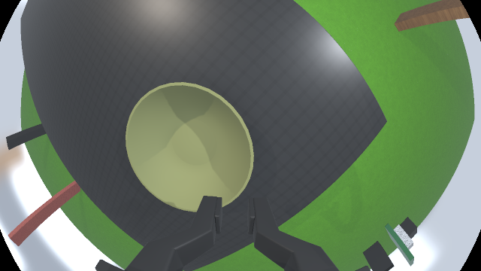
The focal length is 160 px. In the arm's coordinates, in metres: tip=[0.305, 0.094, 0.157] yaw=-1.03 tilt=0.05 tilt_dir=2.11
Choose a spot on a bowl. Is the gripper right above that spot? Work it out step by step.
Bowl: pixel (189, 145)
Going straight down, the gripper lands at: (240, 150)
Error right in the image ≈ -0.071 m
Error up in the image ≈ -0.008 m (as if seen from straight overhead; perspective puts the point's pixel above the landing spot)
Image right, in the arm's axes = (cos(yaw), sin(yaw)) = (cos(-1.03), sin(-1.03)) = (0.515, -0.857)
Image up, in the arm's axes = (-sin(yaw), cos(yaw)) = (0.857, 0.515)
Move = error right × image right + error up × image up = -0.071 × (0.515, -0.857) + (-0.008) × (0.857, 0.515) = (-0.043, 0.057) m
Goal = tip + move = (0.305, 0.094) + (-0.043, 0.057) = (0.262, 0.151) m
Distance to move = √((-0.043)² + 0.057²) = 0.071 m
Lined up (within 0.02 m)? 0.071 ≥ 0.02, so no
